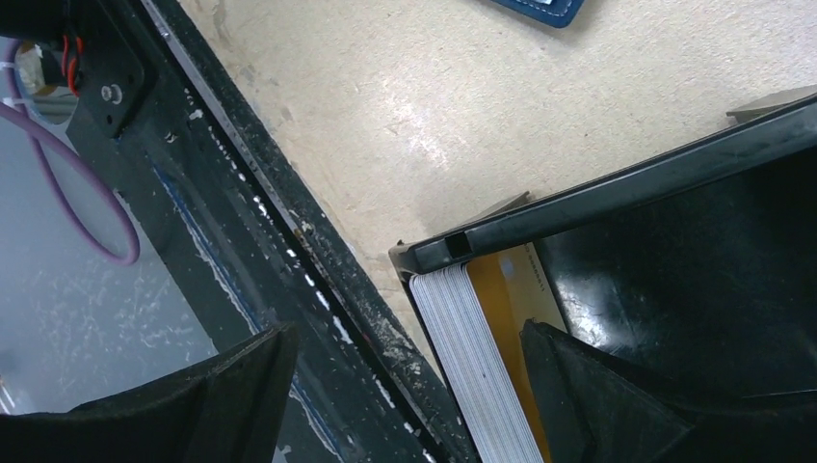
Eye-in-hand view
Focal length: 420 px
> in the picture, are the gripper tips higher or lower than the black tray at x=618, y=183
lower
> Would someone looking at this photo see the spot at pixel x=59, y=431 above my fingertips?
no
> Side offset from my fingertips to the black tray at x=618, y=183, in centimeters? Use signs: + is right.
+5.1
